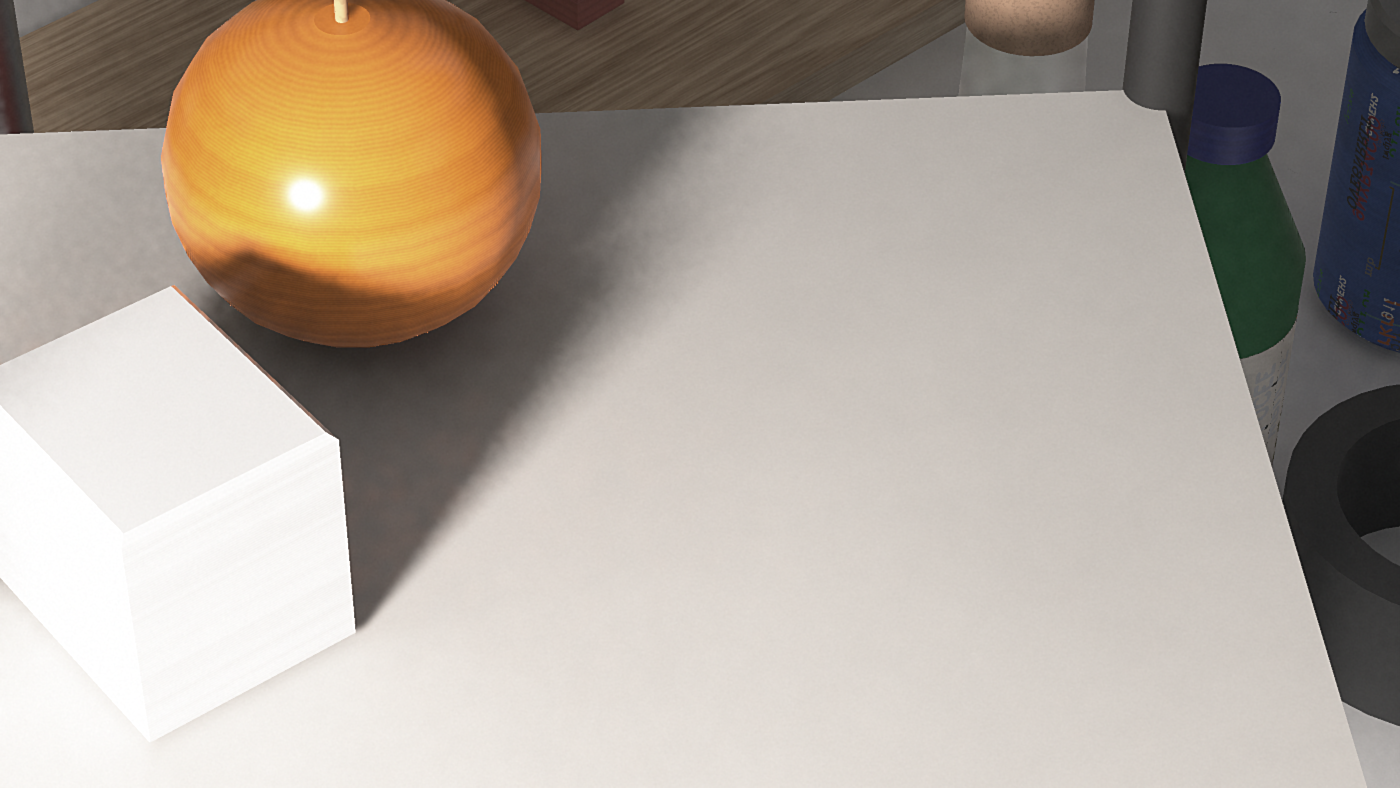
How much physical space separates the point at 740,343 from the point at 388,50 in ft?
0.30

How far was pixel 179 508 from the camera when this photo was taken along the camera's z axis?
539 millimetres

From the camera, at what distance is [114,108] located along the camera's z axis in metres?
1.20

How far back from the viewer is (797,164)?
2.249 feet

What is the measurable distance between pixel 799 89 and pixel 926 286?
0.57 meters

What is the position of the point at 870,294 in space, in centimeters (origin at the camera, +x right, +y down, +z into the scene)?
(3.3, -1.9, 65.5)

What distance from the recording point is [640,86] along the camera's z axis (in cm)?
121.4

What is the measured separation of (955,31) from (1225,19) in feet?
0.34

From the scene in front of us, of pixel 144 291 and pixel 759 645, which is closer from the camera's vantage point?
pixel 759 645

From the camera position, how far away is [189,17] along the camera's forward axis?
1244mm

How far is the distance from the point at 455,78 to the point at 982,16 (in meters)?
0.20

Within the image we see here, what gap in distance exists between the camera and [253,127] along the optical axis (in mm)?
600

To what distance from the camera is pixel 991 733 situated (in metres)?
0.57

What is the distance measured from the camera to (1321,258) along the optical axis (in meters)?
1.14

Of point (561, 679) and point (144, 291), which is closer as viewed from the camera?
point (561, 679)

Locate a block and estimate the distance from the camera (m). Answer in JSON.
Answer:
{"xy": [170, 511], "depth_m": 0.538}

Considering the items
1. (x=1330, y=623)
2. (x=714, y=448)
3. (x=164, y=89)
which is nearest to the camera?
(x=714, y=448)

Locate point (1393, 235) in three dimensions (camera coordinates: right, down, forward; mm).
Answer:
(227, -52, 1096)
